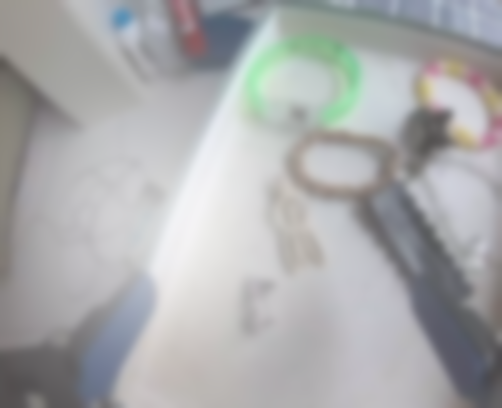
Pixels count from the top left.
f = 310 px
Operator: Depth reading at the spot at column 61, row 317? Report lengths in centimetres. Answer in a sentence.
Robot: The distance from the camera to the spot at column 61, row 317 comes out to 82.3 cm.
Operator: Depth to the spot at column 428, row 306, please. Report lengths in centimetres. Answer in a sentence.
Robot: The spot at column 428, row 306 lies at roughly 8.8 cm from the camera.
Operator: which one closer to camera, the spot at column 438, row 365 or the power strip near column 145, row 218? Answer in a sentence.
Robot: The spot at column 438, row 365 and the power strip near column 145, row 218 differ in depth, and the closer of them is the spot at column 438, row 365.
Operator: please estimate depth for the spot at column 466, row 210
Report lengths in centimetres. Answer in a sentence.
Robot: The range from the camera to the spot at column 466, row 210 is 15.0 cm.
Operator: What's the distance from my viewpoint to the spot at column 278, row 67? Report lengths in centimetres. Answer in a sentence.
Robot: The distance from the camera to the spot at column 278, row 67 comes out to 21.0 cm.
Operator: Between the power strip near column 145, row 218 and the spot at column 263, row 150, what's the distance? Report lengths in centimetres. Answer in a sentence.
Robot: From the power strip near column 145, row 218 to the spot at column 263, row 150 it is 70.0 cm.
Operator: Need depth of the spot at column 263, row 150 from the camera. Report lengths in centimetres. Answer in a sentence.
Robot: From the viewpoint of this photo, the spot at column 263, row 150 is 19.3 cm away.
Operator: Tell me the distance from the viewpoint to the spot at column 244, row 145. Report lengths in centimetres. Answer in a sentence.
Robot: The distance from the camera to the spot at column 244, row 145 is 19.8 cm.
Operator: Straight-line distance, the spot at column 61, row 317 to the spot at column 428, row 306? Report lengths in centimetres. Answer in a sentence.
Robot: The segment joining the spot at column 61, row 317 and the spot at column 428, row 306 has a length of 106.4 cm.
